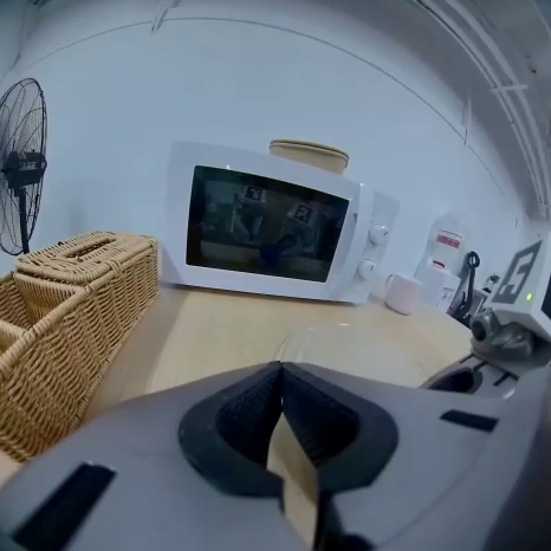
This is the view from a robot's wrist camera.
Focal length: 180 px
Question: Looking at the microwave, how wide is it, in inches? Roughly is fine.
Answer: 10

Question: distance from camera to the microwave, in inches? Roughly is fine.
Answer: 12

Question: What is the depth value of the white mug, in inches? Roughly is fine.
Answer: 16

